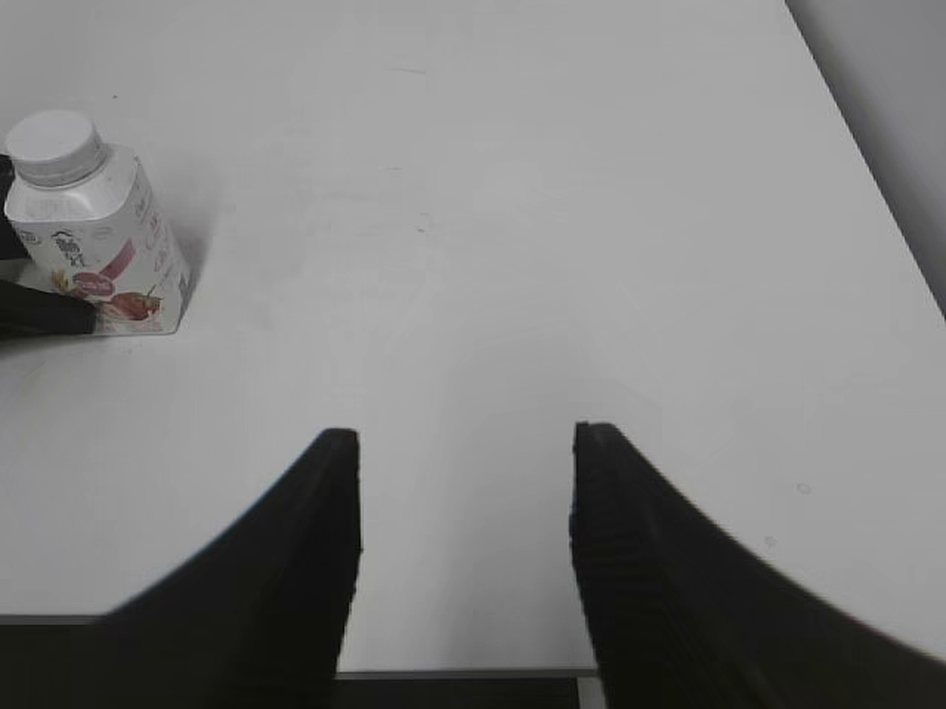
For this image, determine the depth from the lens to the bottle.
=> 352mm
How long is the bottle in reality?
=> 124mm
